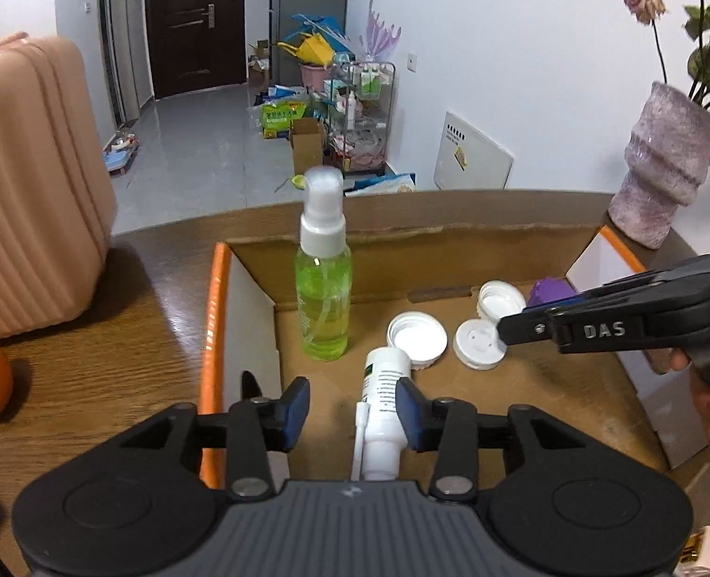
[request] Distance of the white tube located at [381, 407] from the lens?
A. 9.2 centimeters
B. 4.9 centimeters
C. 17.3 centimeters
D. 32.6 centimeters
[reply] C
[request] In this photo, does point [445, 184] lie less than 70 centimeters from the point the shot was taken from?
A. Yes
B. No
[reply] B
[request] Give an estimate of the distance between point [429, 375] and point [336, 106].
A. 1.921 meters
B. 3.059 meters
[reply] A
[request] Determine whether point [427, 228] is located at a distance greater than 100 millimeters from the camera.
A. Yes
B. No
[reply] A
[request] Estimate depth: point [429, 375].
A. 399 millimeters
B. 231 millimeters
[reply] B
